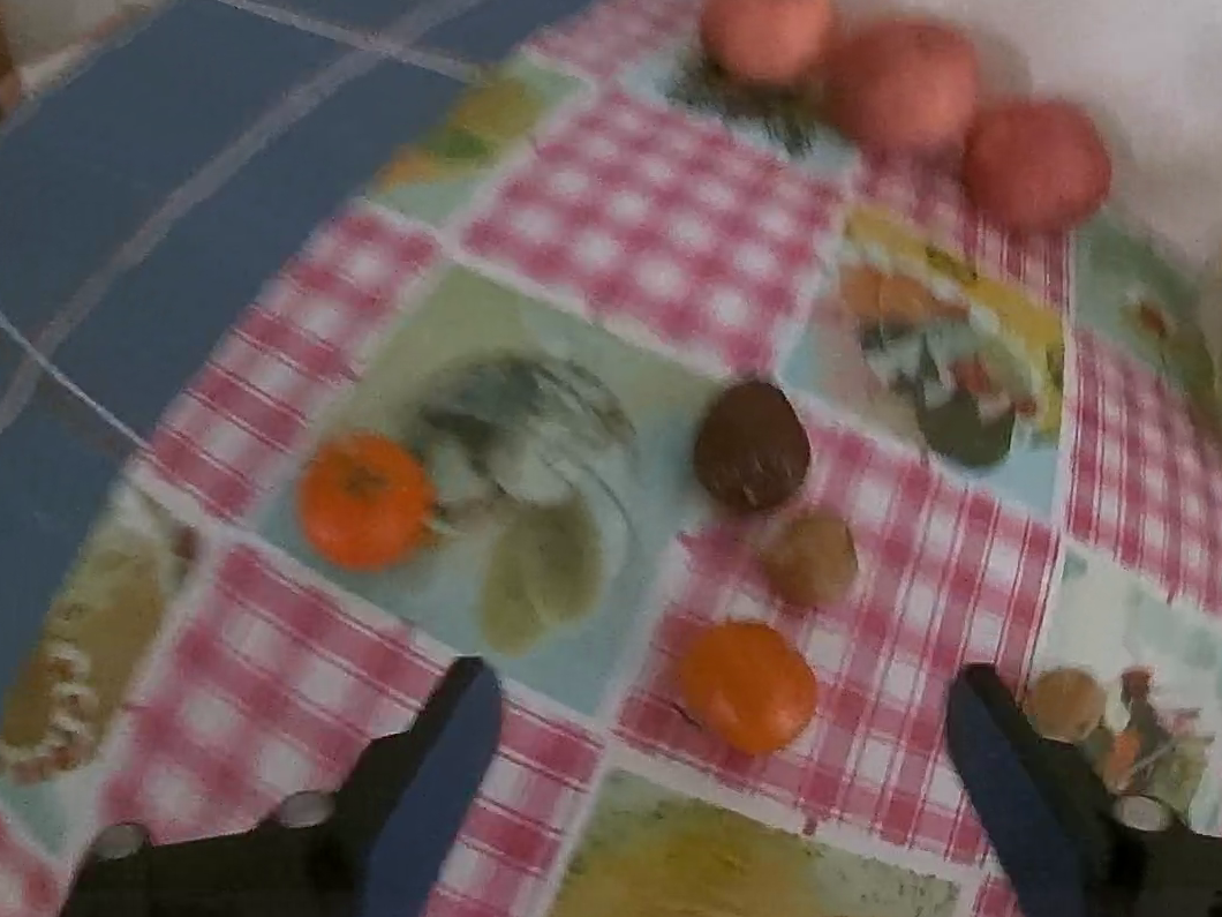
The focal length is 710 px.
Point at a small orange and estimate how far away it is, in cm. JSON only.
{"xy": [746, 685], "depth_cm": 16.2}
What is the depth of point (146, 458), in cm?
16.9
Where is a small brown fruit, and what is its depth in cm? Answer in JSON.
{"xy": [809, 566], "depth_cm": 19.0}
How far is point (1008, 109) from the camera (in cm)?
29.0
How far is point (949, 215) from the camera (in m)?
0.313
